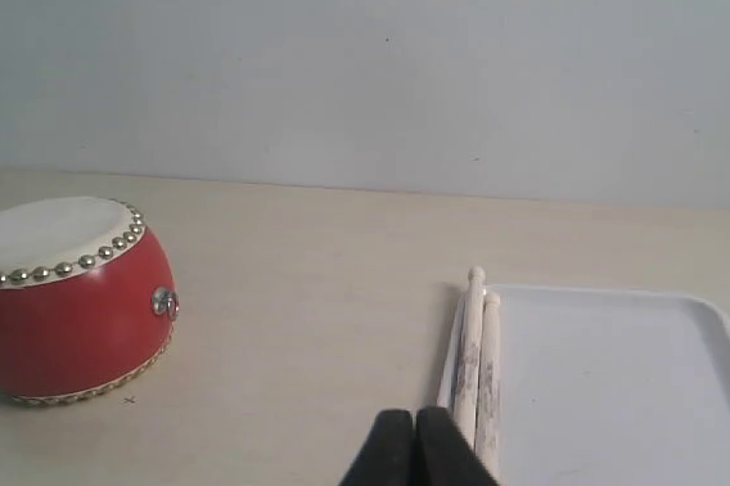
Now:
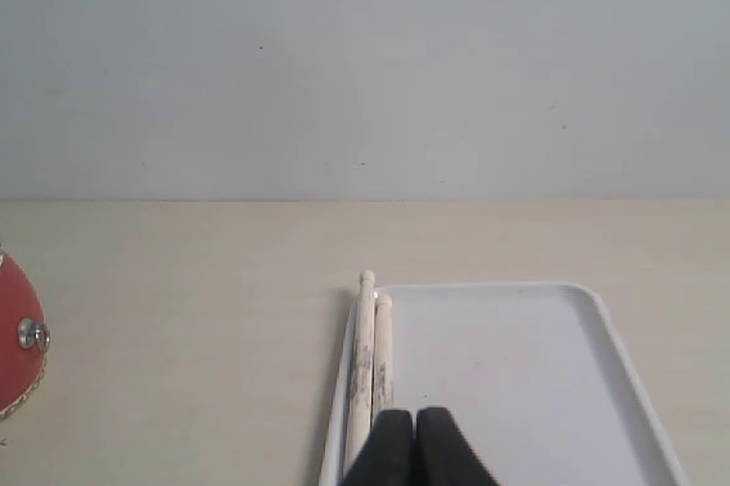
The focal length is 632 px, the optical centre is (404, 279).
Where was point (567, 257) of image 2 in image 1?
[692, 270]
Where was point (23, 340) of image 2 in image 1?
[156, 306]
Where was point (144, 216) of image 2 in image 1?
[265, 199]
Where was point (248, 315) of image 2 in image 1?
[358, 302]
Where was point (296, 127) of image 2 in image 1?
[415, 120]
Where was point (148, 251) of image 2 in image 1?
[267, 232]
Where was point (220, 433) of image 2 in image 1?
[328, 414]
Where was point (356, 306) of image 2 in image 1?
[464, 302]
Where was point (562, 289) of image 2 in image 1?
[685, 304]
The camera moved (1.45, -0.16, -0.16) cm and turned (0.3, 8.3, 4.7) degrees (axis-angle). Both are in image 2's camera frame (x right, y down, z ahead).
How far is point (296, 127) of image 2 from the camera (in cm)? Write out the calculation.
Same point in image 1: (415, 120)
Lens distortion: small
Without the rotation = (415, 120) rotated by (-0.3, -8.3, -4.7) degrees = (310, 125)
Shift in x = 310 - 296 = 14 px
Pixels from centre = 310 - 404 = -94 px
Depth = (focal length · move right - pixels from centre · move ahead) / shift = (632 · 1.45 - (-94) · (-0.16)) / 14 = (916.4 - 15.04) / 14 = 901.36 / 14 = 64.4 cm
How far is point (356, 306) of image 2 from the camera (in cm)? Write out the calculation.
Same point in image 1: (464, 302)
Lens distortion: small
Without the rotation = (464, 302) rotated by (-0.3, -8.3, -4.7) degrees = (374, 304)
Shift in x = 374 - 356 = 18 px
Pixels from centre = 374 - 404 = -30 px
Depth = (focal length · move right - pixels from centre · move ahead) / shift = (632 · 1.45 - (-30) · (-0.16)) / 18 = (916.4 - 4.8) / 18 = 911.6 / 18 = 50.6 cm
